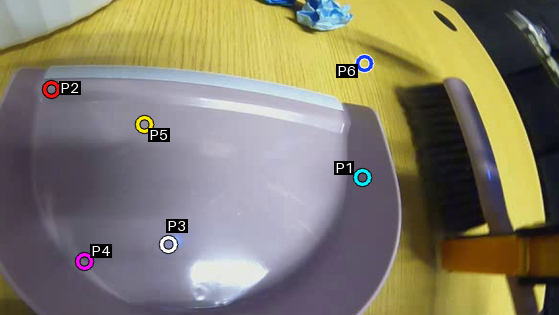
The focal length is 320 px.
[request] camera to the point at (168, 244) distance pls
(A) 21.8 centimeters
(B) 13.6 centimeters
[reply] (B) 13.6 centimeters
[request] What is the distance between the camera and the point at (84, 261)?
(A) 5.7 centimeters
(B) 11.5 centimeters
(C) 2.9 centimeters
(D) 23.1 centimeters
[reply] (B) 11.5 centimeters
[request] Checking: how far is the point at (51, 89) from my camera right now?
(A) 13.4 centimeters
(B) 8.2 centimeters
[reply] (A) 13.4 centimeters
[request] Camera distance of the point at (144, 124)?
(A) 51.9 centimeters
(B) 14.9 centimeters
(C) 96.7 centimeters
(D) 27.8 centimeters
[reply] (B) 14.9 centimeters
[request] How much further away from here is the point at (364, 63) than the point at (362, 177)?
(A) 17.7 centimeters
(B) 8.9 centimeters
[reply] (B) 8.9 centimeters
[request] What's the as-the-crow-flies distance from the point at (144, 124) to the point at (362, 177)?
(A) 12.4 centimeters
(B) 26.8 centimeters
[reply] (A) 12.4 centimeters
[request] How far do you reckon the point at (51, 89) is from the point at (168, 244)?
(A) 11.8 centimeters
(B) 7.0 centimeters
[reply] (A) 11.8 centimeters
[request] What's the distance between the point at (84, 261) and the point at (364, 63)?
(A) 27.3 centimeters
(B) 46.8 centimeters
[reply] (A) 27.3 centimeters
